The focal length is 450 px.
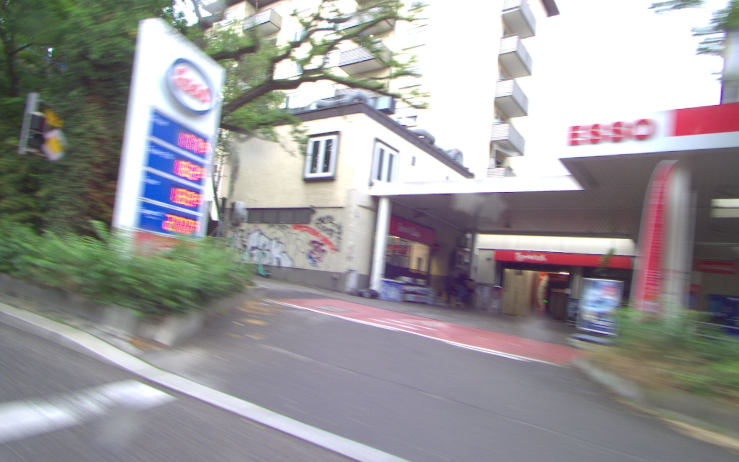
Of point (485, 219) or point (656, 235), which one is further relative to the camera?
point (485, 219)

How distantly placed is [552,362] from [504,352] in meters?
0.93

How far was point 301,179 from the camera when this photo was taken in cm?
2040

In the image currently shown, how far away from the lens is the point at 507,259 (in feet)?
88.2

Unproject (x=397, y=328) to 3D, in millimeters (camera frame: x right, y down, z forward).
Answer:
(620, 2082, 9985)

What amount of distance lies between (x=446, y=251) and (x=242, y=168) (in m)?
11.6

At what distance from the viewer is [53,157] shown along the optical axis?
810 cm

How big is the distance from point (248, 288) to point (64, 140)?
4770 millimetres

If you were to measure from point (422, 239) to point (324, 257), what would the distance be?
5718mm

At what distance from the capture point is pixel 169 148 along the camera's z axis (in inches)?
325

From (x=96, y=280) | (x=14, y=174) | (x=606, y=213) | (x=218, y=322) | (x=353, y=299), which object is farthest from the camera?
(x=606, y=213)

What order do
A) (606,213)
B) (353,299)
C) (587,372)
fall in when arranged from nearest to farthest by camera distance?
1. (587,372)
2. (353,299)
3. (606,213)

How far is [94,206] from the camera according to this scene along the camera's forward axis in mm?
8477

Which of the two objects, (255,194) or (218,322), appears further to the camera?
(255,194)

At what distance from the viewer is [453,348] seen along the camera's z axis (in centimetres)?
837

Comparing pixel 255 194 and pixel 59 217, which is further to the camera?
pixel 255 194

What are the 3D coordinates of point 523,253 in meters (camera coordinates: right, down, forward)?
(9.06, 1.28, 26.37)

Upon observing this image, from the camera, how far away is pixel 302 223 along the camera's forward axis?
20038mm

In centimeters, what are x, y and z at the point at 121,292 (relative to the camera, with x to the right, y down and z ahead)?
(-332, 79, 619)

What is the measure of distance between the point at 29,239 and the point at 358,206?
40.8 ft

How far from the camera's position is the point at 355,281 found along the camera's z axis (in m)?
18.2

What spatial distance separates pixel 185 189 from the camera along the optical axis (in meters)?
8.70

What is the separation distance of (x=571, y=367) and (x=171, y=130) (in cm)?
815
